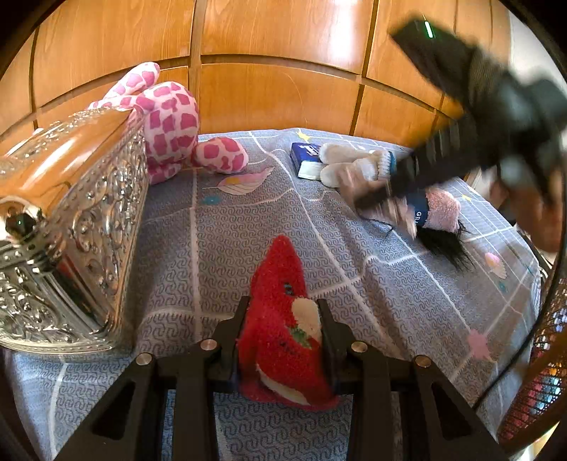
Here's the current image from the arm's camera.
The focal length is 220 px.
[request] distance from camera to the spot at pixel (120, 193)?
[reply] 9.1 centimetres
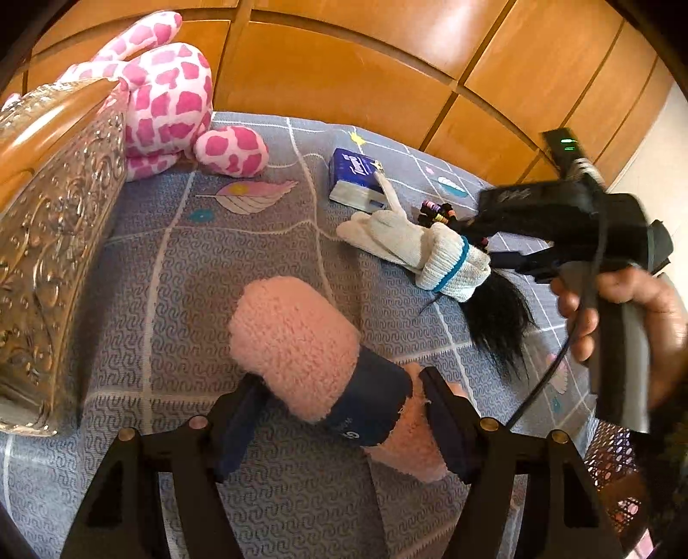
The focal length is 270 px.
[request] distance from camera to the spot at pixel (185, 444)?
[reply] 6.0 centimetres
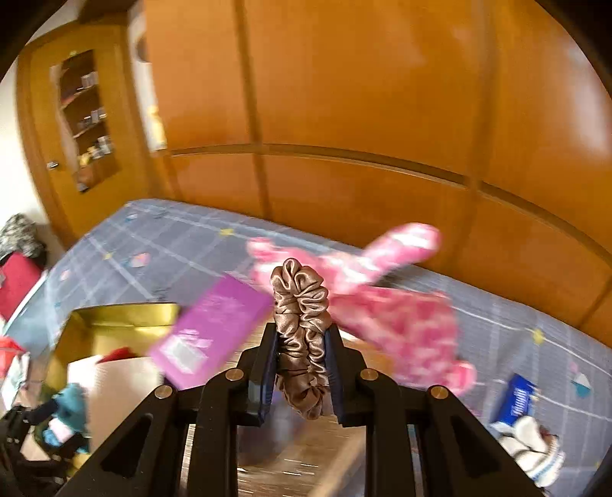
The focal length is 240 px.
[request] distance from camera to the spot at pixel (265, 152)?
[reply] 41.5 centimetres
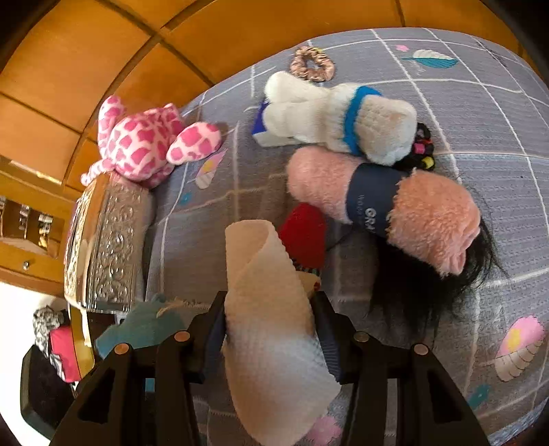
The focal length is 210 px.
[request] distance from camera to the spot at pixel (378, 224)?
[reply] 9.9 centimetres
